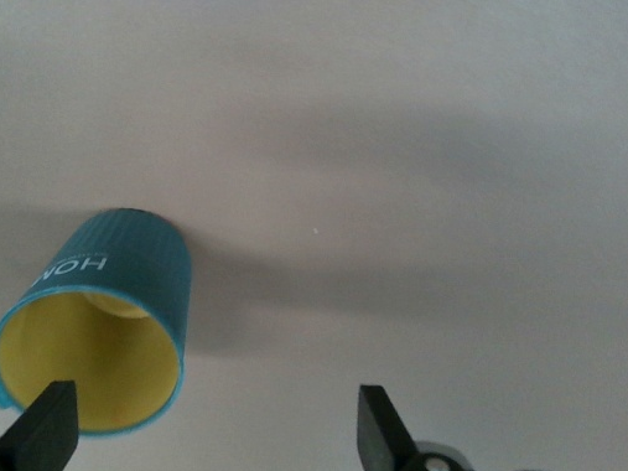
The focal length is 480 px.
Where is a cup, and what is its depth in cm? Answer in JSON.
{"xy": [99, 322], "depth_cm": 29.1}
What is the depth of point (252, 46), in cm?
24.8
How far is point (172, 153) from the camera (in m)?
0.267
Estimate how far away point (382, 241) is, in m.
0.291
